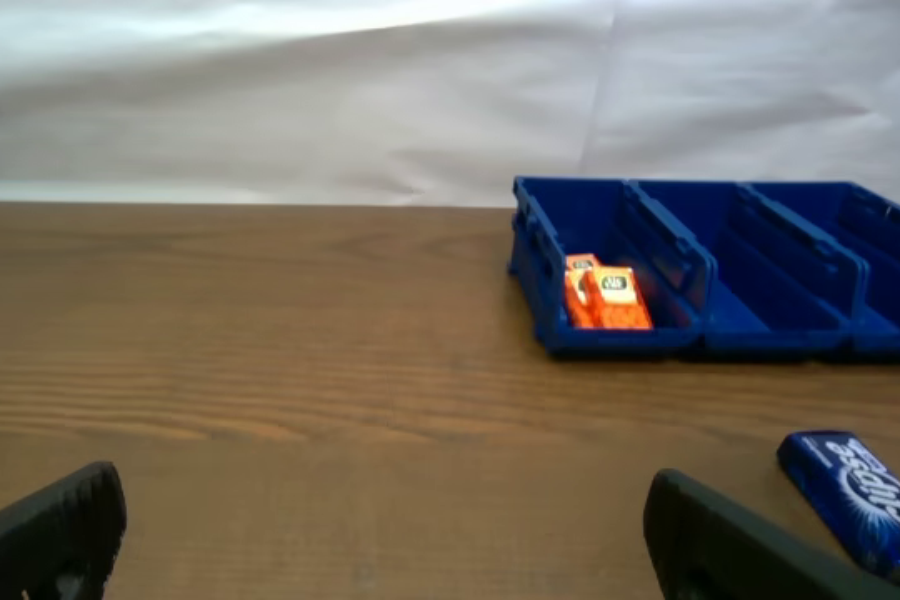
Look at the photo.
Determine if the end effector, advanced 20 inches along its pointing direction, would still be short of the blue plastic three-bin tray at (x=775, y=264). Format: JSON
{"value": false}
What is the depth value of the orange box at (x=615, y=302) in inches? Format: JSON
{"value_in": 15.0}
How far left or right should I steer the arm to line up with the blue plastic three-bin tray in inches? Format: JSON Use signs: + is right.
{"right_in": 11.4}
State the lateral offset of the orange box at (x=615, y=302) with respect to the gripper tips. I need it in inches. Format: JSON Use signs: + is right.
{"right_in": 6.1}
